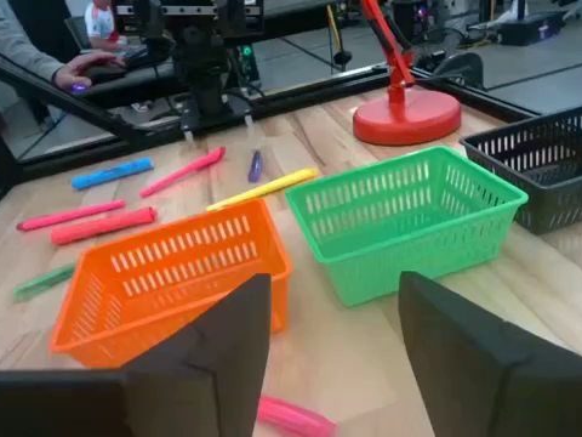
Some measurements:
Let me know the depth of the surface at <429, 154>. Report lengths in cm.
35.4 cm
Distance of the surface at <325, 231> from the lens (cm)?
36.0 cm
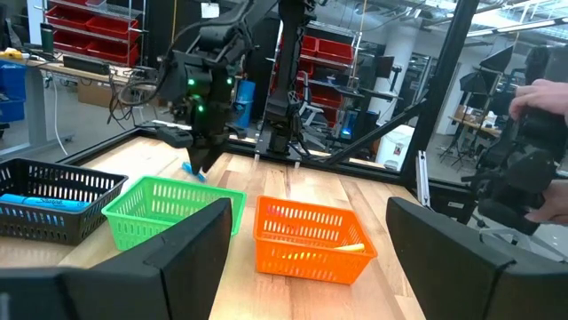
Let me know the depth of the surface at <455, 13>. Report lengths in cm.
68.8 cm
Distance of the surface at <342, 293> from the lens (cm)?
35.5 cm
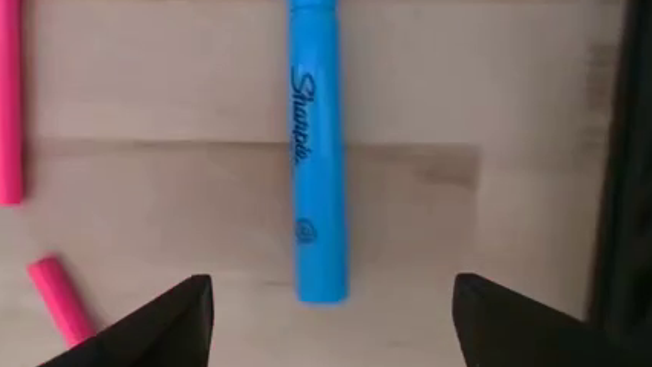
Let me know the depth of the surface at <227, 308>. Report lengths in cm.
19.1 cm
Distance of the surface at <163, 139> from the lens (cm)?
18.2 cm
